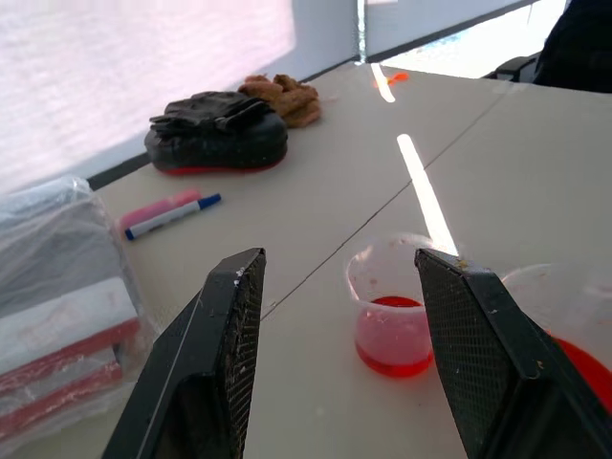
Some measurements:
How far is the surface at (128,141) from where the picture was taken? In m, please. roughly 0.789 m
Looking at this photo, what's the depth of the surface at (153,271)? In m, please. roughly 0.431 m
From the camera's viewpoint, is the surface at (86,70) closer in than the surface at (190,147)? no
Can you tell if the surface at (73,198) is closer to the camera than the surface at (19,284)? no
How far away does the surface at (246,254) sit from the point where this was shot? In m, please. roughly 0.094 m
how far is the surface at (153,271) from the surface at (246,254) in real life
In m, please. roughly 0.375 m
